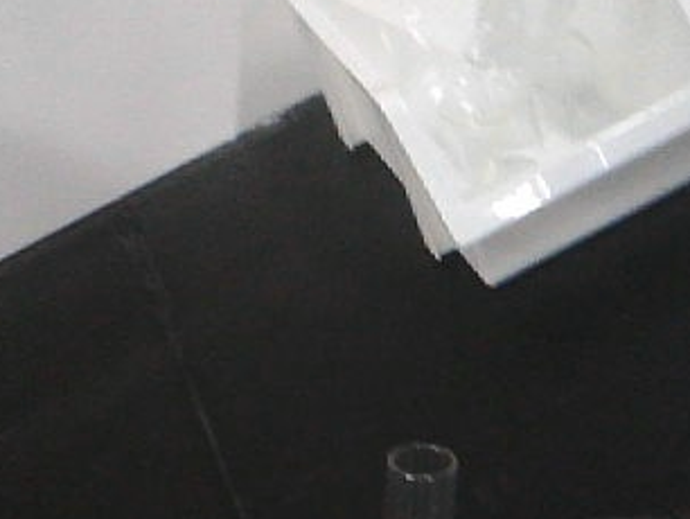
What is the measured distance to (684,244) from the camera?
0.55 metres

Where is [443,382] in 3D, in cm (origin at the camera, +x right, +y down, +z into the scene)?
(4.8, 6.0, 53.6)

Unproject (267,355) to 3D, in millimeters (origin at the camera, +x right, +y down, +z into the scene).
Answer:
(-41, 52, 596)

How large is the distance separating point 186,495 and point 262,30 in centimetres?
33.3

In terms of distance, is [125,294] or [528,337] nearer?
[528,337]

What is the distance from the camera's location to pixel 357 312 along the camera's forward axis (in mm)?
596

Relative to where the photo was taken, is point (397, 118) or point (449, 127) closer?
point (397, 118)

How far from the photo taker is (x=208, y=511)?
527mm

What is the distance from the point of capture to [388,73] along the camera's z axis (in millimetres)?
678

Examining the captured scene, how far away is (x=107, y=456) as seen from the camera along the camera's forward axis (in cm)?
57.9

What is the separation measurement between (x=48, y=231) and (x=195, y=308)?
16.8 cm

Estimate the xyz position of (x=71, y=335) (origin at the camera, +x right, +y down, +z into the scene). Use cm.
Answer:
(-16.5, 4.6, 67.0)

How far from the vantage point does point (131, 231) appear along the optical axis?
0.73 m

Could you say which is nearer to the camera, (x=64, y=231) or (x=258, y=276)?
(x=258, y=276)

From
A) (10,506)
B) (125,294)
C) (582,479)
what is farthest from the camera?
(125,294)

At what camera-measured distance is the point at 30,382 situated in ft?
2.13

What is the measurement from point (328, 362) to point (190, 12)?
26.9 centimetres

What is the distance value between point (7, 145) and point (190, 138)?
0.12 meters

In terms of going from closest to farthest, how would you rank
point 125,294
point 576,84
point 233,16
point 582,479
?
1. point 582,479
2. point 576,84
3. point 125,294
4. point 233,16

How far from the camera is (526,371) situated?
523mm

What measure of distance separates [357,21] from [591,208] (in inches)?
8.01

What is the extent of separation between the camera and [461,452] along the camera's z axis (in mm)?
501

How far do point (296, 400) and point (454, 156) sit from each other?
0.543 ft
